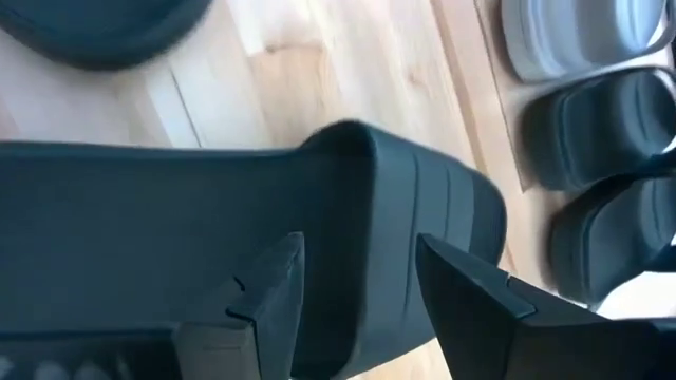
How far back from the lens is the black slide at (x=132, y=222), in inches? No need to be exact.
I'd say 5in.

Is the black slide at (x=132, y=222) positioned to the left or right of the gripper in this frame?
Going by the photo, left.

